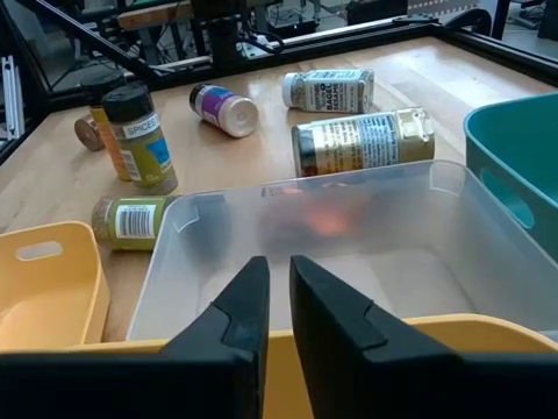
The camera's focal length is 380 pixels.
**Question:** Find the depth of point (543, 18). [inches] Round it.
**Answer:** 147 in.

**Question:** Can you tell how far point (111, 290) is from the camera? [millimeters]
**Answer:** About 298 mm.

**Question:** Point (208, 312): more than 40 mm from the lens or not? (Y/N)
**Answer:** Y

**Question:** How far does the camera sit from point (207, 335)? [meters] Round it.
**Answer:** About 0.06 m.

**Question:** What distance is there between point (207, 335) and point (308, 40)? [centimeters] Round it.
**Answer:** That's roughly 89 cm.

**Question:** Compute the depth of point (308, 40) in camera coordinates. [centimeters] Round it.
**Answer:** Its depth is about 85 cm.

